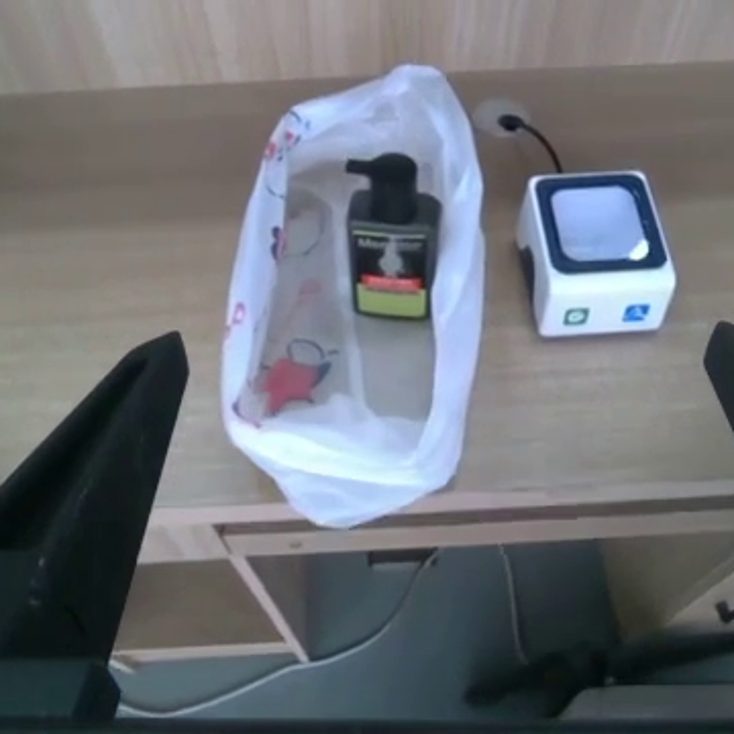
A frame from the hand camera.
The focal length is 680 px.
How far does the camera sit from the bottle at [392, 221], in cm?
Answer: About 44.6 cm.
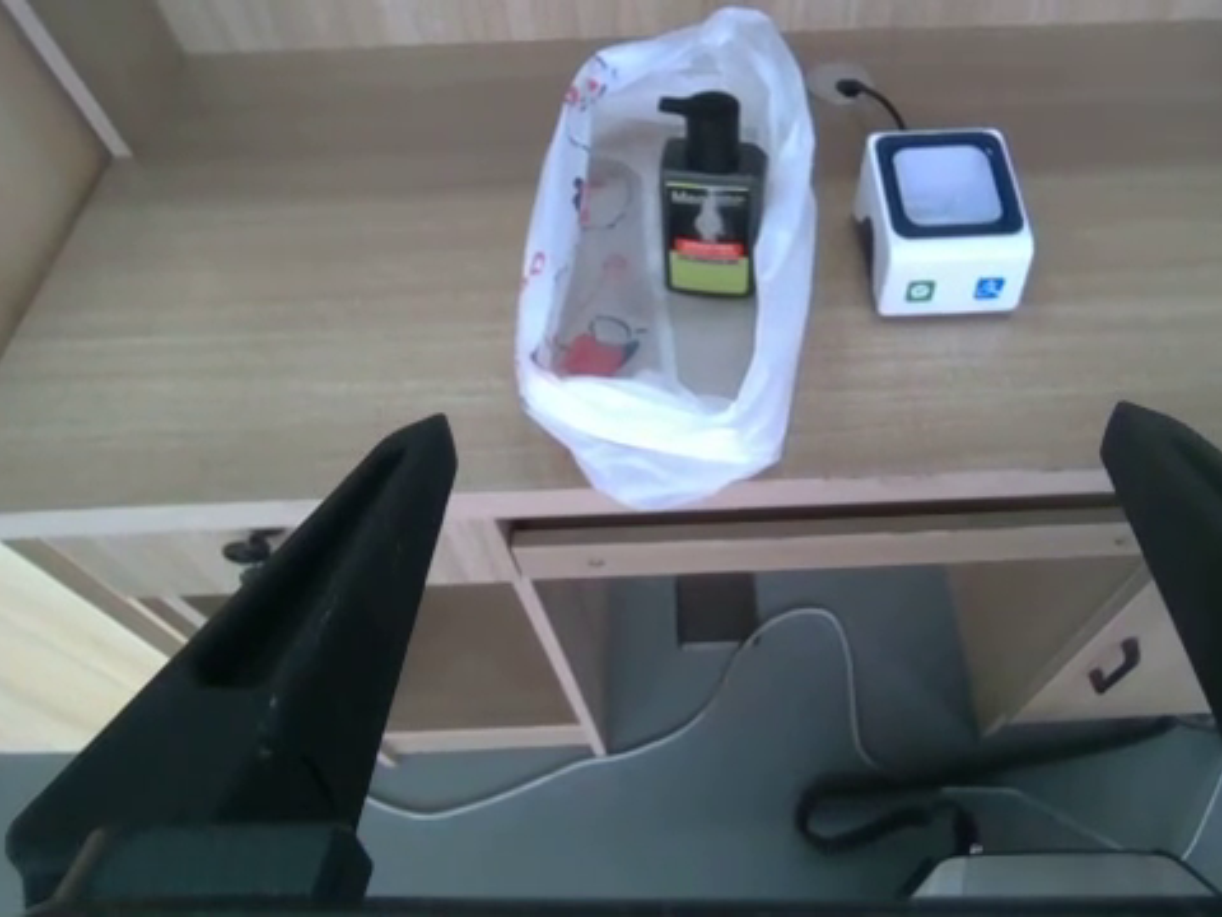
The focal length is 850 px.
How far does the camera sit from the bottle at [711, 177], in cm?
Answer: About 49.2 cm.
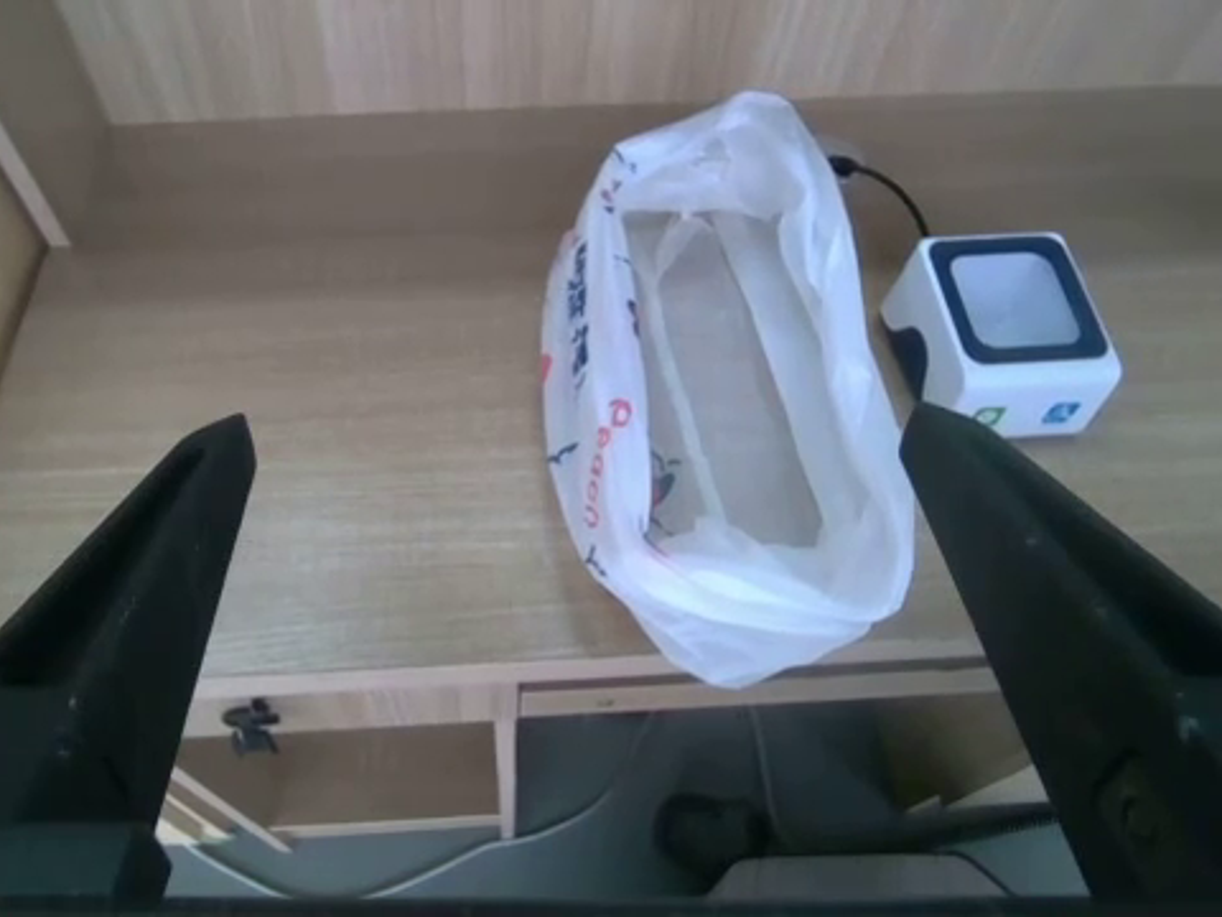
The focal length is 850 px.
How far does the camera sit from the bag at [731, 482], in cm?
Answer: About 49.2 cm.
